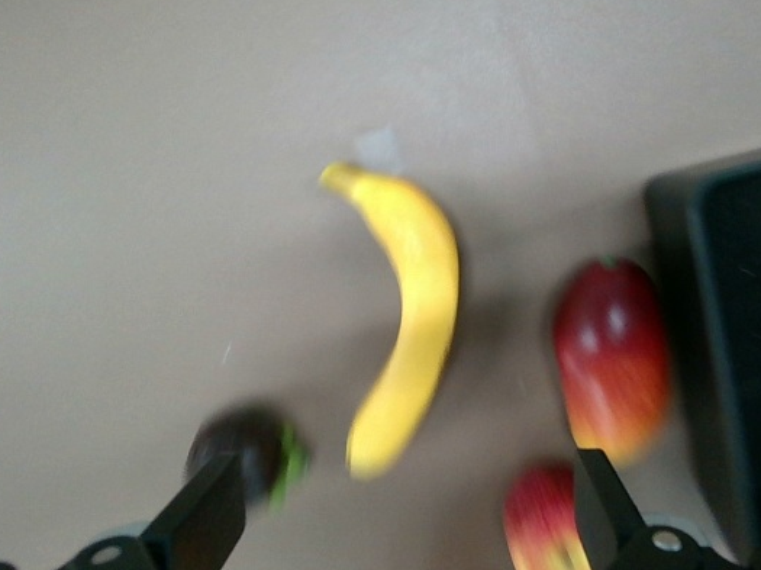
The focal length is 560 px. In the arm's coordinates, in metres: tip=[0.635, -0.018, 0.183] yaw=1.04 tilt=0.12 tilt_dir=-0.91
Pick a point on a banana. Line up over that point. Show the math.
Banana: at (408, 318)
Spot straight below the gripper: (442, 307)
Offset right in the picture ≈ -0.020 m
Offset up in the picture ≈ -0.007 m
Picture right, in the arm's axes = (cos(yaw), sin(yaw)) = (cos(1.04), sin(1.04)) = (0.506, 0.862)
Picture up, in the arm's axes = (-sin(yaw), cos(yaw)) = (-0.862, 0.506)
Move = offset right * picture right + offset up * picture up = -0.020 * (0.506, 0.862) + (-0.007) * (-0.862, 0.506) = (-0.004, -0.021) m
Target = tip + move = (0.635, -0.018) + (-0.004, -0.021) = (0.631, -0.039) m
Length of the move = sqrt((-0.004)^2 + (-0.021)^2) = 0.021 m
Already lined up (within 0.02 m)? 0.021 >= 0.02, so no
